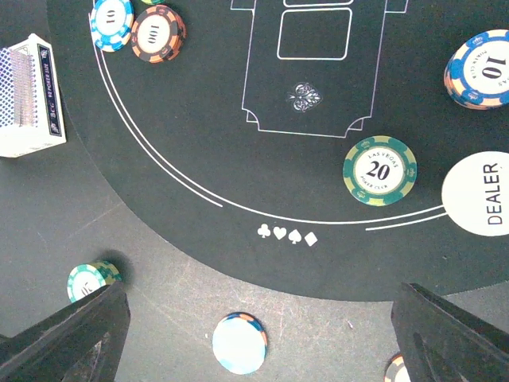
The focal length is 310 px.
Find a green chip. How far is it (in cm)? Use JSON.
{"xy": [380, 165], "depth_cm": 17.8}
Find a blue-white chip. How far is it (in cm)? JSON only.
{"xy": [112, 16], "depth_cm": 24.5}
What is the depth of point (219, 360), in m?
0.23
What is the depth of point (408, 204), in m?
0.19
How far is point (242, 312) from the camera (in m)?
0.23
